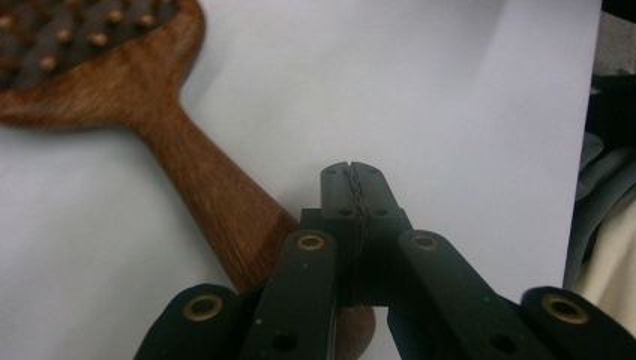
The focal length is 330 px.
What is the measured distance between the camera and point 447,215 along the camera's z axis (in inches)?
5.15

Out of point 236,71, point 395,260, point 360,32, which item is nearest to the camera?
point 395,260

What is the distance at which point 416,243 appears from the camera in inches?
2.84

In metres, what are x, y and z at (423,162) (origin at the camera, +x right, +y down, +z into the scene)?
(0.044, -0.007, 0.137)

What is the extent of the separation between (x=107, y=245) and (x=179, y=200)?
0.026m

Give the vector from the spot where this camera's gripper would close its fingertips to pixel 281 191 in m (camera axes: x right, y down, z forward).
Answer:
(-0.023, -0.003, 0.008)

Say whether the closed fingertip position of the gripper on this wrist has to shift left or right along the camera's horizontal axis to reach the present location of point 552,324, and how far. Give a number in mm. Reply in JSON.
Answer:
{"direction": "right", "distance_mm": 30}

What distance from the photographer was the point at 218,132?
125mm

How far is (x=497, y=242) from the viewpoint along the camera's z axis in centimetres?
13.1

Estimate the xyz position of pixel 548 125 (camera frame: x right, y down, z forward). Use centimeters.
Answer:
(11.2, -2.7, 15.8)

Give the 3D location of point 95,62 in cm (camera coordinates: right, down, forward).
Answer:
(-6.9, -3.6, 10.0)

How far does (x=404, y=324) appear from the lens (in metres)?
0.073

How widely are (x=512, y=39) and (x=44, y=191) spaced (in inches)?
8.72

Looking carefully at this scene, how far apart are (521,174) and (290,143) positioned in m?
0.103

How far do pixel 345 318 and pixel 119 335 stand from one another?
0.069m

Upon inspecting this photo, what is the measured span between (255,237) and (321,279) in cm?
3.6

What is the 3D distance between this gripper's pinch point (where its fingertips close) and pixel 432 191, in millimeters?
42

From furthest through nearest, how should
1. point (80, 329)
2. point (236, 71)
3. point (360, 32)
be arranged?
1. point (360, 32)
2. point (236, 71)
3. point (80, 329)

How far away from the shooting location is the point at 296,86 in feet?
0.456

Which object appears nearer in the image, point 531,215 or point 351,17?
point 531,215

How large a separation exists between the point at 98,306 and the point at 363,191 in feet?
0.289

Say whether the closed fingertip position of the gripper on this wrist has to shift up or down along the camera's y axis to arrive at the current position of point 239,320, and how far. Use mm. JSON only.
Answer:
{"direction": "down", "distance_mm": 17}

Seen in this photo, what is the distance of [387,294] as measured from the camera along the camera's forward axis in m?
0.082

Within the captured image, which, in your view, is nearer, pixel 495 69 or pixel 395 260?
pixel 395 260

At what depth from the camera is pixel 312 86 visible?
140 mm

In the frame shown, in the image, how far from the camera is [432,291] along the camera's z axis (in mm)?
57

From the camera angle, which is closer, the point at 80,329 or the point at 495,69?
the point at 80,329
